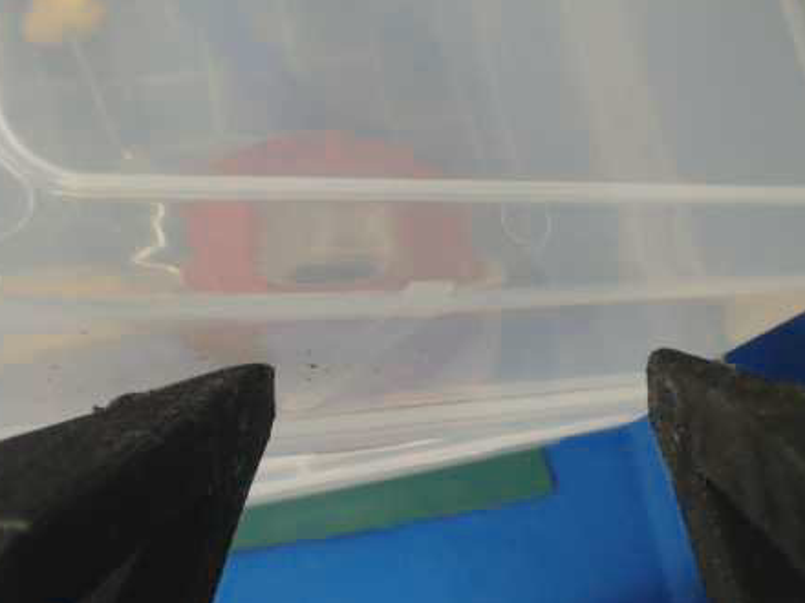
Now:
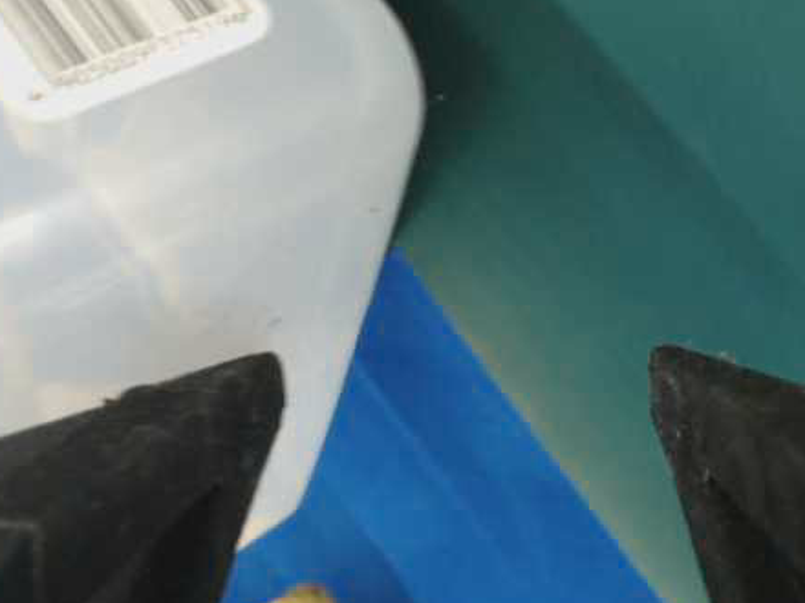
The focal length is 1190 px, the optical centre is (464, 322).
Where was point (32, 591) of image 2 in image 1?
on the gripper
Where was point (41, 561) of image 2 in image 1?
on the gripper
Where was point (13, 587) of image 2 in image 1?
on the gripper
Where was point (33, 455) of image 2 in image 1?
on the gripper
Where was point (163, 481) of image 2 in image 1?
on the gripper
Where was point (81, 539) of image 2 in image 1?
on the gripper
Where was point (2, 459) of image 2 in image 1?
on the gripper
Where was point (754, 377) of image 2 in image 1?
on the gripper
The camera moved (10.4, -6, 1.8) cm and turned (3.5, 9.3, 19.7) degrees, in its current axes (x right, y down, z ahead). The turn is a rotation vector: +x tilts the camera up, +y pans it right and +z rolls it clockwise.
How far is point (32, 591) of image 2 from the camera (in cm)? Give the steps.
Same point in image 1: it moves with the camera, so can't triangulate
Estimated depth ≈ 9.0 cm
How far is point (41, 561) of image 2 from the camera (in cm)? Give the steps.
Same point in image 1: it moves with the camera, so can't triangulate
Estimated depth ≈ 9.1 cm
